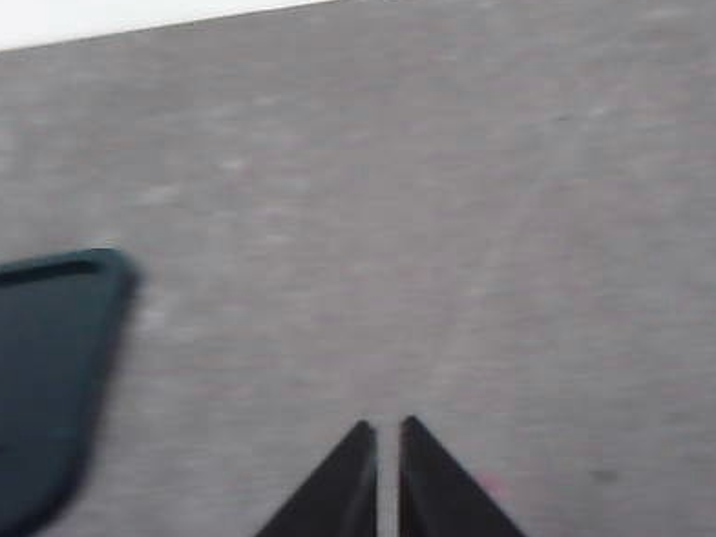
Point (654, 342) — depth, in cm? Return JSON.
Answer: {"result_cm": 29.4}
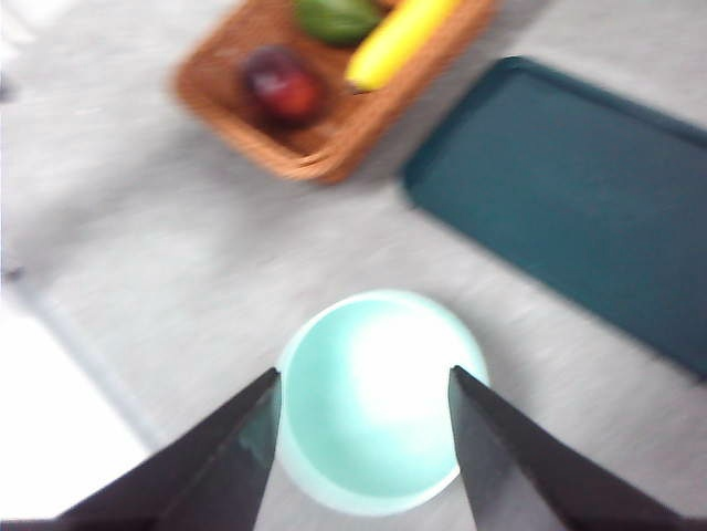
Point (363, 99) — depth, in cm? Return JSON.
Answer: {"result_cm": 43.0}
